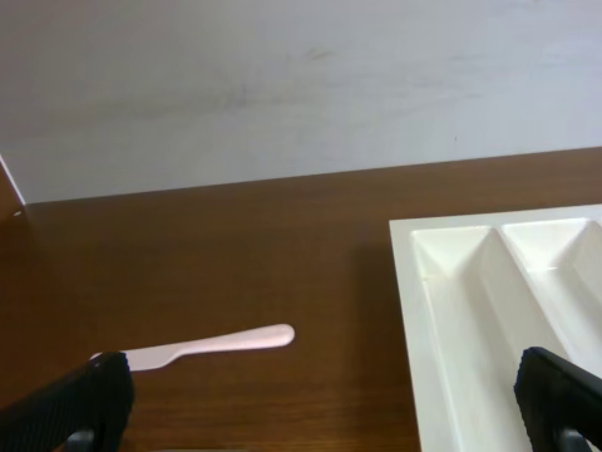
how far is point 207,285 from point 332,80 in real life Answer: Approximately 31.6 cm.
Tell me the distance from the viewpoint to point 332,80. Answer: Roughly 54.4 cm.
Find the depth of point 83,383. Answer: Maybe 8.1 cm.
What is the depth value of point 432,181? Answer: About 53.6 cm.
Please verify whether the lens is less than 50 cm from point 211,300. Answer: yes
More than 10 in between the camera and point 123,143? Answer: yes
